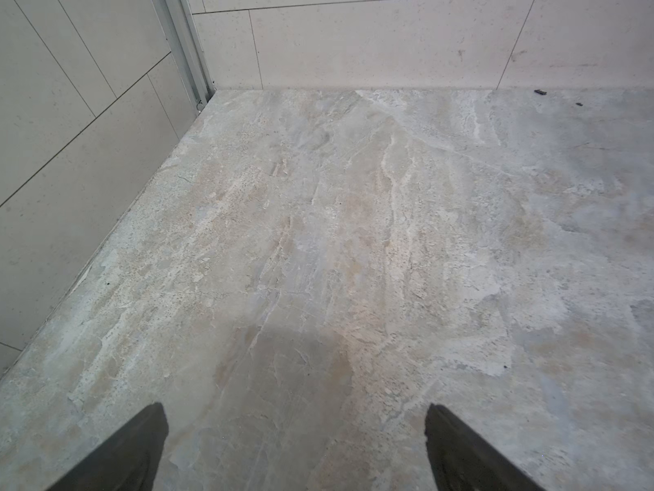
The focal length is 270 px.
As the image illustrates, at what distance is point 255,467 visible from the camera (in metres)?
0.14

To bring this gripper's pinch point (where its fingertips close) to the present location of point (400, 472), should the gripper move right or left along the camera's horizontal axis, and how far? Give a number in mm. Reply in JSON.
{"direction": "right", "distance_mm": 47}

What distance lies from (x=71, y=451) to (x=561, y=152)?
419 mm

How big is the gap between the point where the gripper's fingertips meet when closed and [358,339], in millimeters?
89

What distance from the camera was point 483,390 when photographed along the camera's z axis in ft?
0.52

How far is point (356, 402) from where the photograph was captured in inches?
6.15

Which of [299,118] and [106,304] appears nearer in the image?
[106,304]

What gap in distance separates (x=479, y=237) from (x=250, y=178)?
20.6 cm

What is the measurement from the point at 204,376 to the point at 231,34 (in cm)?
37.5

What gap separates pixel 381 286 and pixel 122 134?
30.3 centimetres

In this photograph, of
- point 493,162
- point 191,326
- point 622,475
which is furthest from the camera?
point 493,162

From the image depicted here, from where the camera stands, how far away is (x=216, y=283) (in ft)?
0.67

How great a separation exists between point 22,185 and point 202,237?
14.8cm

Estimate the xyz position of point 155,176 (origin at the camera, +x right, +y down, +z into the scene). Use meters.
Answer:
(-0.194, -0.072, 0.293)

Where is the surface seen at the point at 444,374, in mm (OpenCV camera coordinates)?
(66, 69, 163)

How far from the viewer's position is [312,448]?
144mm

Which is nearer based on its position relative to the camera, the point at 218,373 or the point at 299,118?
the point at 218,373

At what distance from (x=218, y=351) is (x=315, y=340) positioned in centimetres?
6.5

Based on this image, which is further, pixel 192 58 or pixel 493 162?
pixel 192 58

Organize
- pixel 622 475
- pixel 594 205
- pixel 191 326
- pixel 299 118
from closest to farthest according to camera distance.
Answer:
pixel 622 475 → pixel 191 326 → pixel 594 205 → pixel 299 118

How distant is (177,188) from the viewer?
10.84 inches

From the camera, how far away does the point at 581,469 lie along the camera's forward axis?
0.14 metres

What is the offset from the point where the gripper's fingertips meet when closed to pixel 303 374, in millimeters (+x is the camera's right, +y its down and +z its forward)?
(-4, 20, 73)

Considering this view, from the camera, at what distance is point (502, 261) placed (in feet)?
0.67

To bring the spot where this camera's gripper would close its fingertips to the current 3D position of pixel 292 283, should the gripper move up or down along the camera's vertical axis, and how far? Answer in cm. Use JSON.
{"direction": "up", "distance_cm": 2.7}

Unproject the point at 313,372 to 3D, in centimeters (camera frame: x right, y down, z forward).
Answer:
(-0.9, 7.3, 16.6)

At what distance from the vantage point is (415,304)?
0.616 ft
